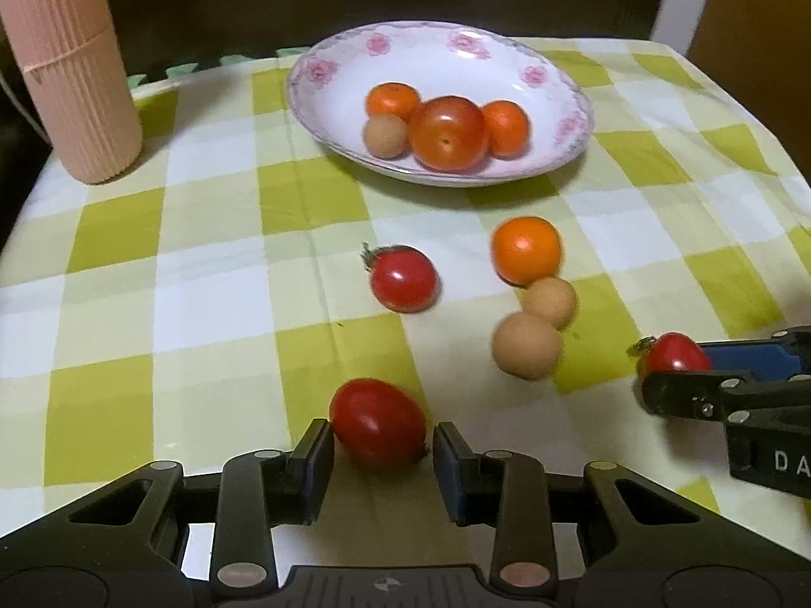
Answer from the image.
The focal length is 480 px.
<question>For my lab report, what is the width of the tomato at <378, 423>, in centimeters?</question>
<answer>2.7 centimeters</answer>
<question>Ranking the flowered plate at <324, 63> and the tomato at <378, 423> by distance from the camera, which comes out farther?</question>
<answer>The flowered plate</answer>
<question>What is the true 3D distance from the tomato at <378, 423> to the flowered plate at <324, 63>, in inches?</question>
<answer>9.7 inches</answer>
